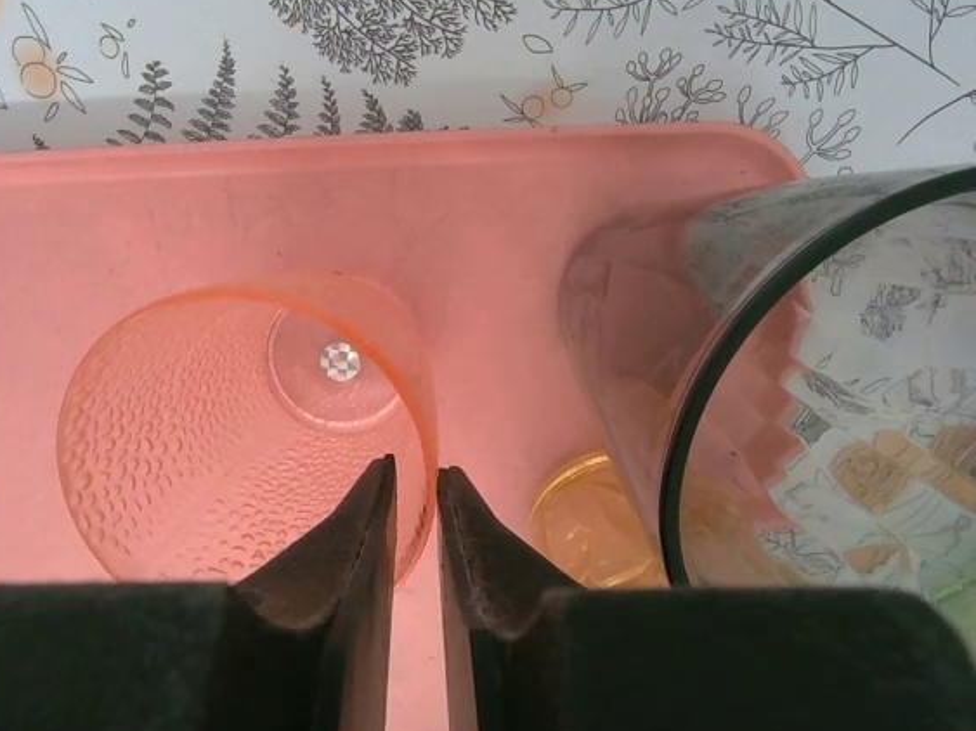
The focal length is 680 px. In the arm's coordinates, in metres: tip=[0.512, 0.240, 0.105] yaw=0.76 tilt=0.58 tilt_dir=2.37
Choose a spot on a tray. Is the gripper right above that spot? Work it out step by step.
Tray: pixel (40, 238)
Going straight down, the gripper lands at: (427, 376)
Gap right in the image ≈ -0.124 m
Gap up in the image ≈ 0.046 m
Image right, in the arm's axes = (cos(yaw), sin(yaw)) = (cos(0.76), sin(0.76)) = (0.725, 0.689)
Image up, in the arm's axes = (-sin(yaw), cos(yaw)) = (-0.689, 0.725)
Move = gap right × image right + gap up × image up = -0.124 × (0.725, 0.689) + 0.046 × (-0.689, 0.725) = (-0.122, -0.052) m
New position = tip + move = (0.512, 0.240) + (-0.122, -0.052) = (0.390, 0.188) m
Length of the move = √((-0.122)² + (-0.052)²) = 0.133 m
Lined up (within 0.02 m)? 0.133 ≥ 0.02, so no
